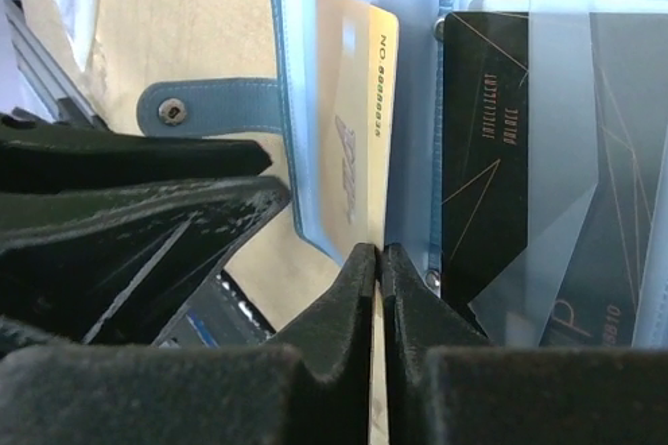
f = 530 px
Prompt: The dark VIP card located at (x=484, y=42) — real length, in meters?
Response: approx. 0.065 metres

